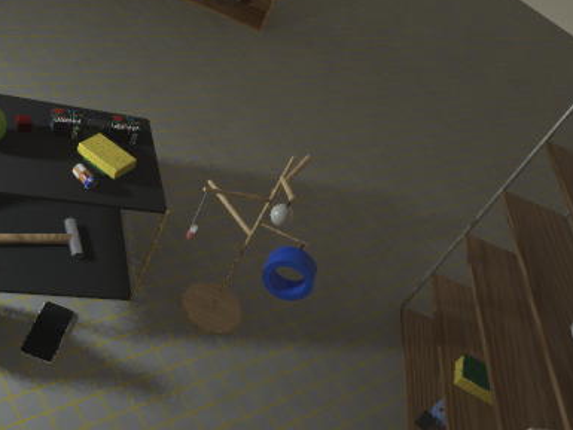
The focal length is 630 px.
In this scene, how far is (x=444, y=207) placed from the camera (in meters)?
2.279

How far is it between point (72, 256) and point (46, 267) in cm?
6.4

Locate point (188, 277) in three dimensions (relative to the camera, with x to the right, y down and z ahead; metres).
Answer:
(-0.242, 0.153, 1.526)

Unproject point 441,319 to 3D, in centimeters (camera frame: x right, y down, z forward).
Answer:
(35.9, 24.8, 156.6)

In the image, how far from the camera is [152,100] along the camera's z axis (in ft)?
6.634

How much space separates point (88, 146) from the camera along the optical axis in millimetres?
1227

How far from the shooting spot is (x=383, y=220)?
206.2 cm

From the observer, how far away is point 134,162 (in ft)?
4.130

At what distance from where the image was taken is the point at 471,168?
8.471 ft

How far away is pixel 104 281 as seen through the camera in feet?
4.573

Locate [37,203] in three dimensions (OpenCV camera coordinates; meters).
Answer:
(-0.606, -0.029, 1.478)

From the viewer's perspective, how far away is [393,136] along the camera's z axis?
2523 millimetres

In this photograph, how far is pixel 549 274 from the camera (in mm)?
1332
